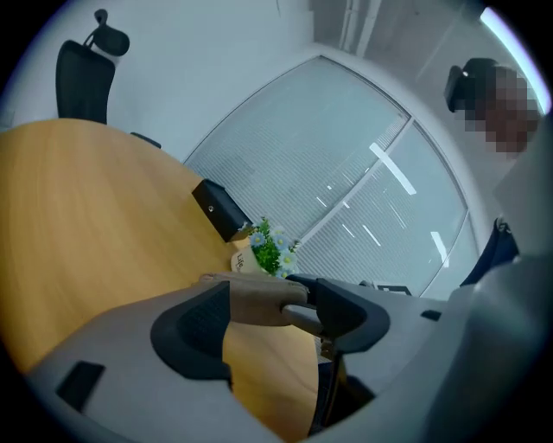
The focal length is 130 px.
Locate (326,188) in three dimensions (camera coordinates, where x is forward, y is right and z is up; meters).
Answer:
(0.793, 0.325, 0.194)

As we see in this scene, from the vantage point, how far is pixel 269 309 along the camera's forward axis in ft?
0.496

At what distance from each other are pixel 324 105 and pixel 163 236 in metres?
1.237

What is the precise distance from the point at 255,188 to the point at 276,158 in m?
0.246

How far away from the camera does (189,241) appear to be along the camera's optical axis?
0.275 metres

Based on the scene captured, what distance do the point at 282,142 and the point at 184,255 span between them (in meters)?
0.885

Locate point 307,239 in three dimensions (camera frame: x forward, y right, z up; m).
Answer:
(0.803, 0.200, -0.131)

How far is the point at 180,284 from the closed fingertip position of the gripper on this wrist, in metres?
0.192

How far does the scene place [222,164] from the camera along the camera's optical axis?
0.893 meters

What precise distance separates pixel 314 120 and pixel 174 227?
41.17 inches

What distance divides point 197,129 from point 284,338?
1388 millimetres

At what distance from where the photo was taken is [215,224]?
411 millimetres

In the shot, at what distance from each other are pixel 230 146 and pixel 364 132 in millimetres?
1007

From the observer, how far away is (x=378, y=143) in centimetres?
73.4

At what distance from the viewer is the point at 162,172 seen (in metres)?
0.369

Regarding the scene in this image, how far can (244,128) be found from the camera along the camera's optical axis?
870 mm

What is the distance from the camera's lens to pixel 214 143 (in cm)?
90.5

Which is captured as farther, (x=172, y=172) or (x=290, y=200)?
(x=290, y=200)

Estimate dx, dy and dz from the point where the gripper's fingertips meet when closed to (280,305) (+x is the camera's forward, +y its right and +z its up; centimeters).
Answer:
(4.0, -0.1, -5.9)

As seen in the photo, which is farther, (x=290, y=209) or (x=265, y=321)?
(x=290, y=209)

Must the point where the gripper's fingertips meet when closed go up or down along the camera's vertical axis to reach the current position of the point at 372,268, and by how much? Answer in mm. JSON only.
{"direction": "down", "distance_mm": 292}

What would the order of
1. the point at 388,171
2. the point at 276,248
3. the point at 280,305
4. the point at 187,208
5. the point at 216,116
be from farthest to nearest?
the point at 216,116, the point at 388,171, the point at 187,208, the point at 276,248, the point at 280,305

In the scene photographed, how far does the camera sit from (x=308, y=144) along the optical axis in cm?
80.8

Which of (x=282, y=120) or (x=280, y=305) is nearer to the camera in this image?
(x=280, y=305)

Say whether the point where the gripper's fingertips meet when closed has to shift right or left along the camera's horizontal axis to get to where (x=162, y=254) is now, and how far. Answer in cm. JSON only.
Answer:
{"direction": "left", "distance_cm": 21.3}

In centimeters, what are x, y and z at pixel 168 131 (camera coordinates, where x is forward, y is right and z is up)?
(72.6, -82.0, 66.8)

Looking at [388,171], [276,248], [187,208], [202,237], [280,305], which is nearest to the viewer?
[280,305]
